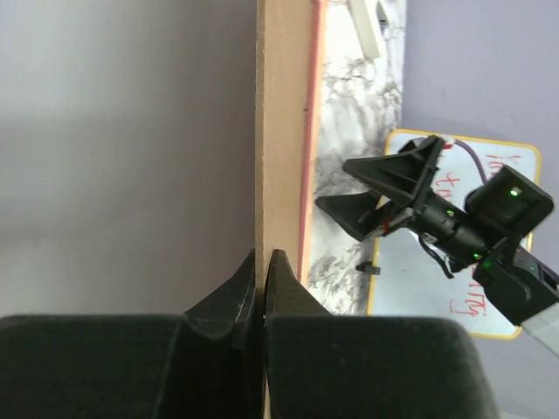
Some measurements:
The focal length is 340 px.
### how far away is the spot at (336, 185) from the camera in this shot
505 mm.

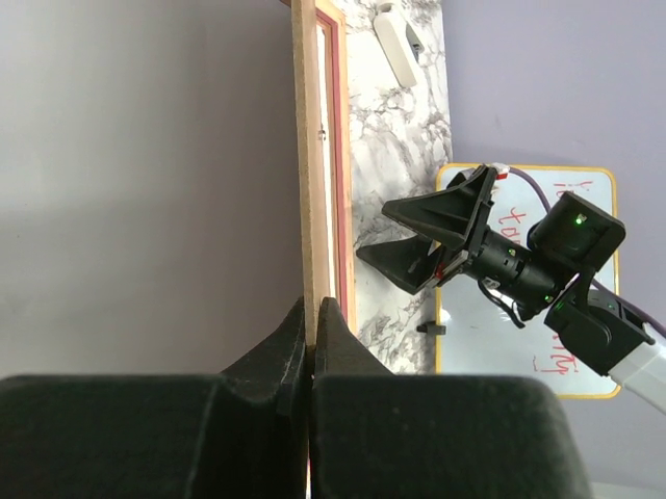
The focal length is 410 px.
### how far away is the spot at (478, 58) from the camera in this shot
729 mm.

